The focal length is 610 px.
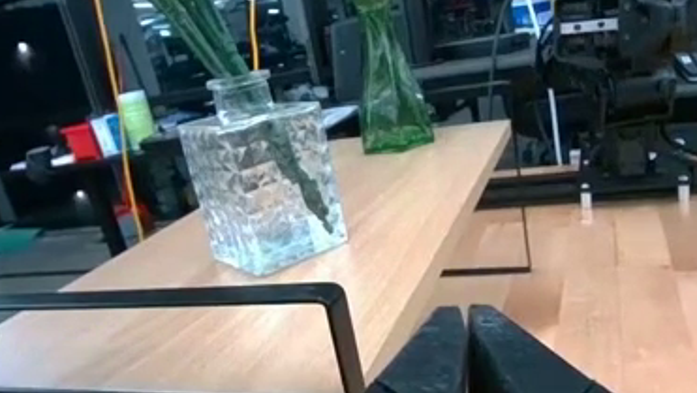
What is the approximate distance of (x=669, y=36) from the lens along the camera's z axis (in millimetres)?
481

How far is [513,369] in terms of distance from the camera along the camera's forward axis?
0.077 m

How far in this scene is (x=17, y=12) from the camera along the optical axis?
354.4 cm

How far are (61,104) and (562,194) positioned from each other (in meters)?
3.491

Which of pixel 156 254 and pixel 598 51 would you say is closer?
pixel 156 254

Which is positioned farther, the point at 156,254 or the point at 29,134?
the point at 29,134

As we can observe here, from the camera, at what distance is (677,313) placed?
44.7 centimetres

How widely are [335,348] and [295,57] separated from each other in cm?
314.3

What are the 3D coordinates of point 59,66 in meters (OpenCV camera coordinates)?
(-1.609, -0.720, 3.569)

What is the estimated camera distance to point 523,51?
109.3 centimetres

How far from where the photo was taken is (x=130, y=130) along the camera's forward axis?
7.407 ft

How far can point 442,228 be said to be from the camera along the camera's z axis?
306 millimetres

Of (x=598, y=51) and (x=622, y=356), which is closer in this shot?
(x=622, y=356)

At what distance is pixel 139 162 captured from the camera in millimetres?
2316

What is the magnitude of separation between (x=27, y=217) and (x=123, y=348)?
13.445 feet

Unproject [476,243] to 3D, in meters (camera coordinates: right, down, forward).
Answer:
(0.143, 0.053, 0.667)

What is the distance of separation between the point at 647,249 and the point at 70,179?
2.541 m
